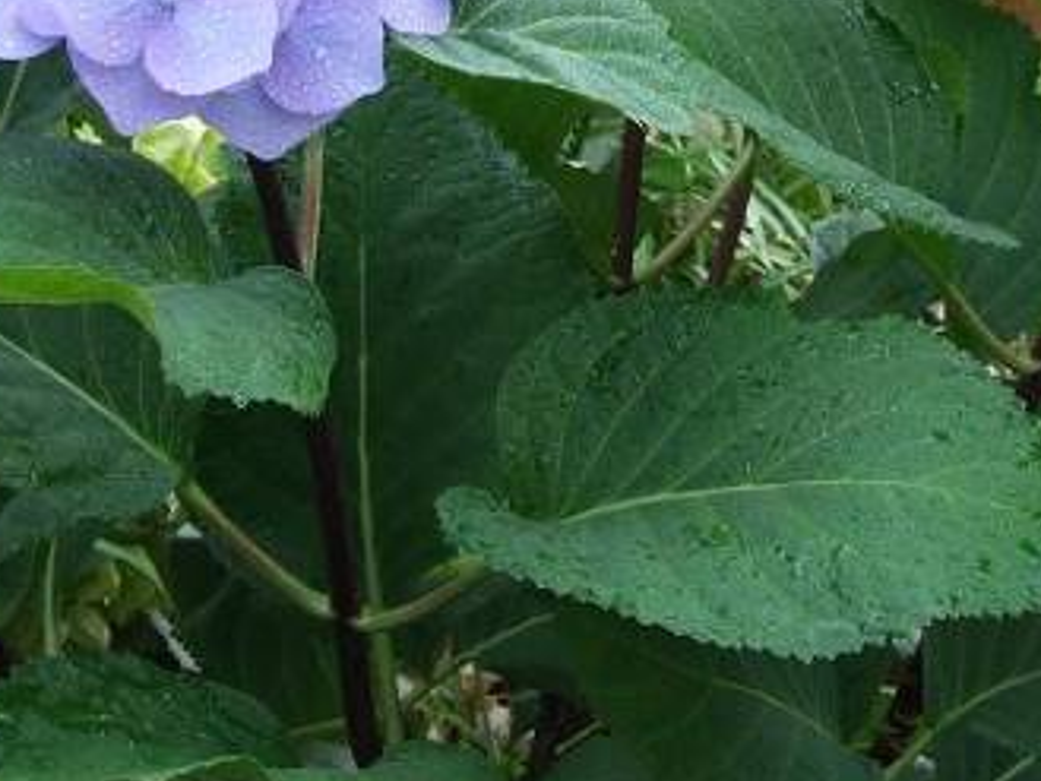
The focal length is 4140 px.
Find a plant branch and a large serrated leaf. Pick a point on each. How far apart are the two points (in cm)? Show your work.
Plant branch: at (330, 507), depth ~ 88.6 cm
Large serrated leaf: at (776, 479), depth ~ 85.9 cm
Offset across the image ~ 9.4 cm
Depth offset = 88.6 - 85.9 = 2.7 cm
Straight-line distance = sqrt(offset across the image**2 + depth offset**2) = sqrt(9.4**2 + 2.7**2) = 9.8 cm
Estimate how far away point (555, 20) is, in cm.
84.0
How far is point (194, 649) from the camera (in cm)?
104.1
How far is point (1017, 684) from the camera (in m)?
0.95
